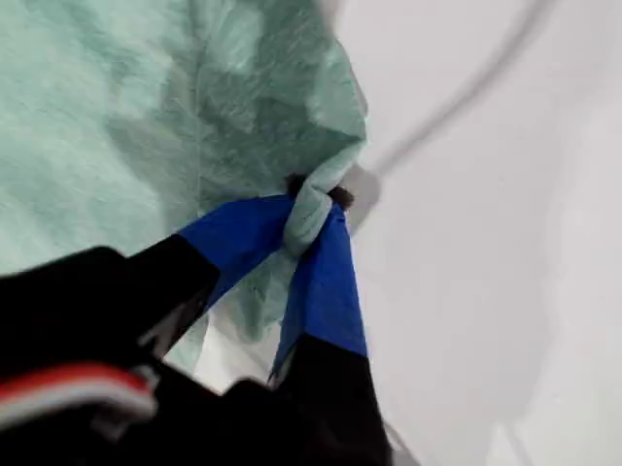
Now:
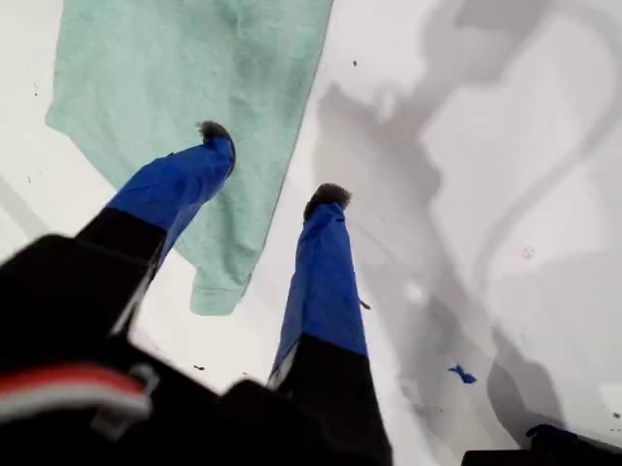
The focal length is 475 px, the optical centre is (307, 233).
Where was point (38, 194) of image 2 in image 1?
out of view
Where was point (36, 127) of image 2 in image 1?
out of view
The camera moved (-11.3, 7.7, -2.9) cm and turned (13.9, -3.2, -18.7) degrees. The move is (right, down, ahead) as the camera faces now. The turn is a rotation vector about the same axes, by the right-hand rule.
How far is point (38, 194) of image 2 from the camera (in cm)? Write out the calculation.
Match in image 1: out of view, so can't triangulate
Estimated depth ≈ 41.3 cm
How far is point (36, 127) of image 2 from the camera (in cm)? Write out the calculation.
Match in image 1: out of view, so can't triangulate
Estimated depth ≈ 39.5 cm
